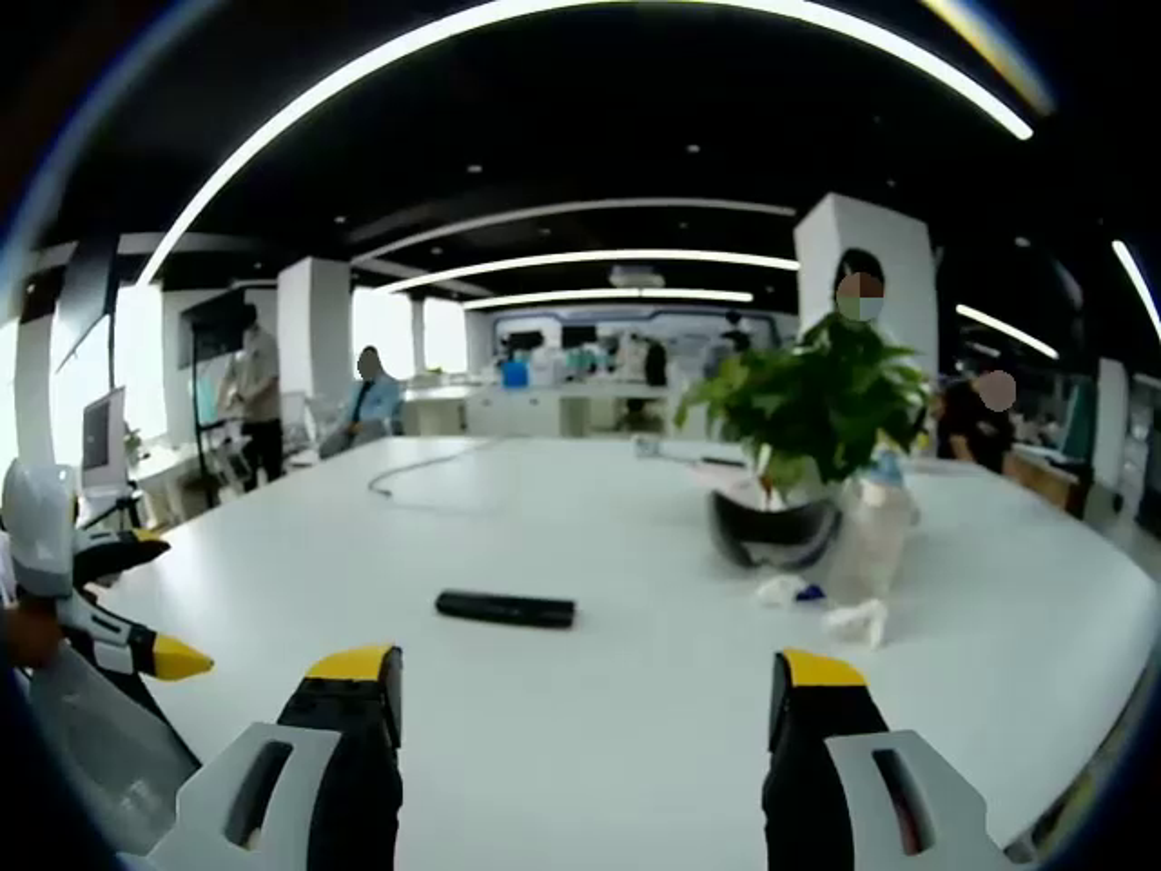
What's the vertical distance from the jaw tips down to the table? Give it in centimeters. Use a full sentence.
The fingertips are 15.8 cm off the table.

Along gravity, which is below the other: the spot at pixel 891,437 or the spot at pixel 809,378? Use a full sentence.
Of the spot at pixel 891,437 and the spot at pixel 809,378, the spot at pixel 891,437 is lower.

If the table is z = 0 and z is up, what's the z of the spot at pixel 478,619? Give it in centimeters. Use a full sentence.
The spot at pixel 478,619 is 0.0 cm above the table.

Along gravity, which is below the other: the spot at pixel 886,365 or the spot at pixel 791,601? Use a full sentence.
The one that's lower is the spot at pixel 791,601.

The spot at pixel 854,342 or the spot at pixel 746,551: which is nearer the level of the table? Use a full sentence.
Of the spot at pixel 854,342 and the spot at pixel 746,551, the spot at pixel 746,551 is lower.

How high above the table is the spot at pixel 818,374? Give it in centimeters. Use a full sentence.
Measured up from the table, the spot at pixel 818,374 is at 24.0 cm.

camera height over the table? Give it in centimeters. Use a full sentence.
The camera is 24.7 cm above the table.

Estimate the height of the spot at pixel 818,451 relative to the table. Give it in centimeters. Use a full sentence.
Measured up from the table, the spot at pixel 818,451 is at 14.5 cm.

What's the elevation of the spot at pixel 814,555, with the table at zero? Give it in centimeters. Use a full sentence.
Relative to the table, the height of the spot at pixel 814,555 is 3.0 cm.

